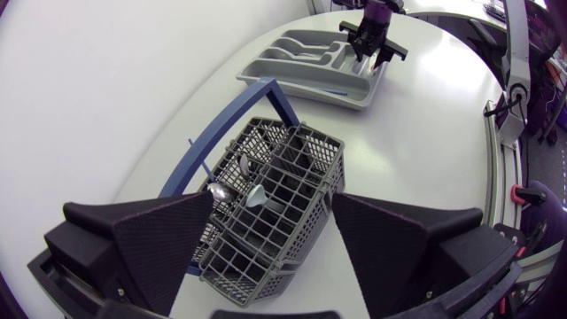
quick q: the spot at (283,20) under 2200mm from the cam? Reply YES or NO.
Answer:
YES
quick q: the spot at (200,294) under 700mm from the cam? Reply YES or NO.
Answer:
YES
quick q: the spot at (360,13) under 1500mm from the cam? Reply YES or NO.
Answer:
YES
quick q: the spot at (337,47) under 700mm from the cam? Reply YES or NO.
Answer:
YES
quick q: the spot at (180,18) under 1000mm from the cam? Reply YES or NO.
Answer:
YES
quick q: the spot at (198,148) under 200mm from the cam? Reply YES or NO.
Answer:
YES
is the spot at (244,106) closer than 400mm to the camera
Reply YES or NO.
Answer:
YES
